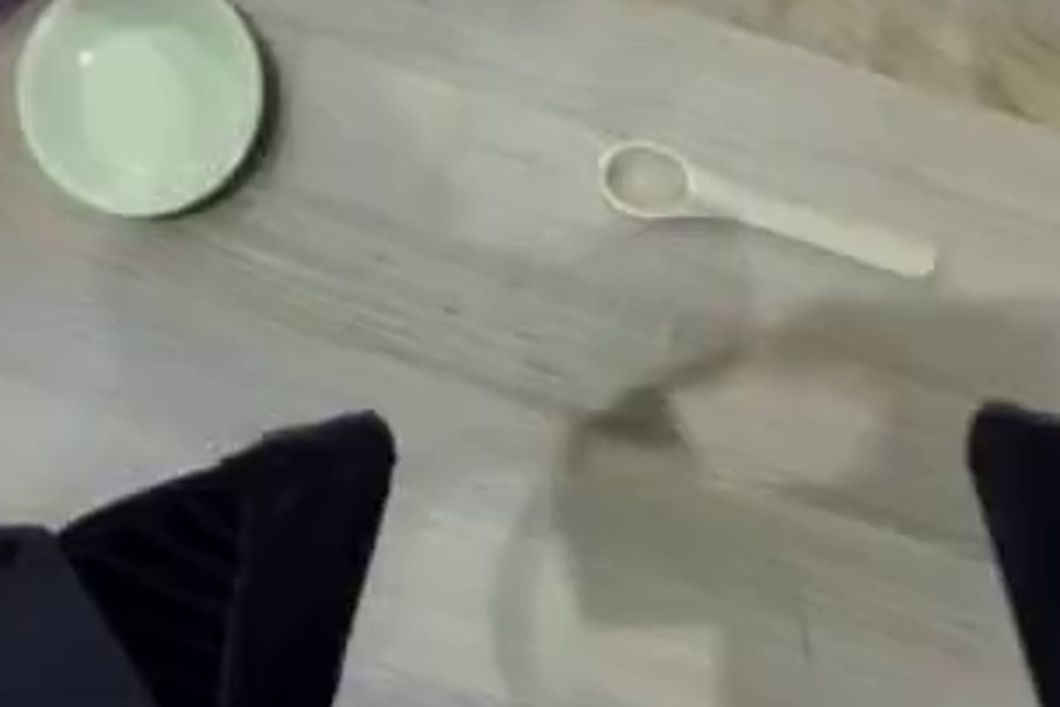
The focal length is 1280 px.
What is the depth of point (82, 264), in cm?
41.9
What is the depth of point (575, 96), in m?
0.41
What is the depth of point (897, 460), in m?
0.41
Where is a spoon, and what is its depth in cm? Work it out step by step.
Position in the image: (757, 211)
Edges: (595, 169), (933, 243)
Apparent span = √((933 - 595)² + (243 - 169)²) = 346 px
True span ≈ 11.0 cm
Distance = focal length × true span / apparent span = 1280 × 11.0 / 346 = 40.7 cm
